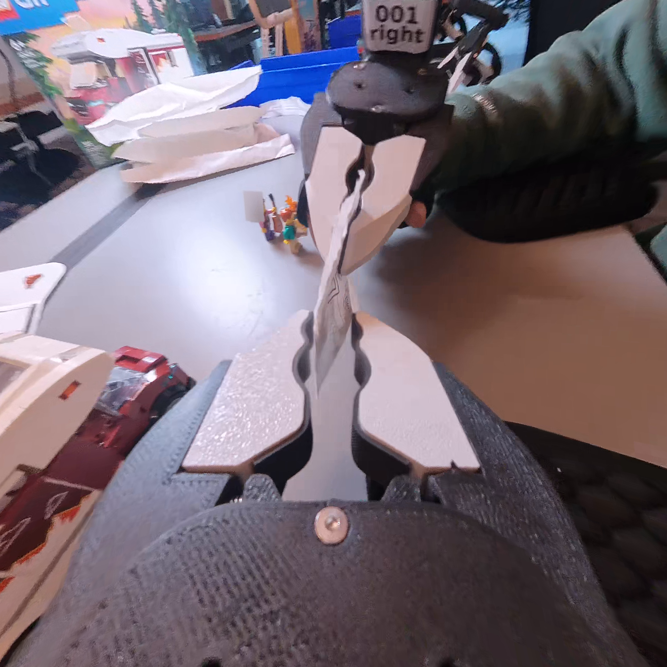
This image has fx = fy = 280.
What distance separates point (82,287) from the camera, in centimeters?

29.5 cm

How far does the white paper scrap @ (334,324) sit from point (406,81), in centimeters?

16.2 cm

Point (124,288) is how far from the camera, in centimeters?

28.6 cm

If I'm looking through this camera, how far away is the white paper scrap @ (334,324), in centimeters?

13.5 cm

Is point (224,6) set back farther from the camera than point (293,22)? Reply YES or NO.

YES

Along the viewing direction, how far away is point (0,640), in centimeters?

10.8 cm

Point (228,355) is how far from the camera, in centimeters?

21.7 cm

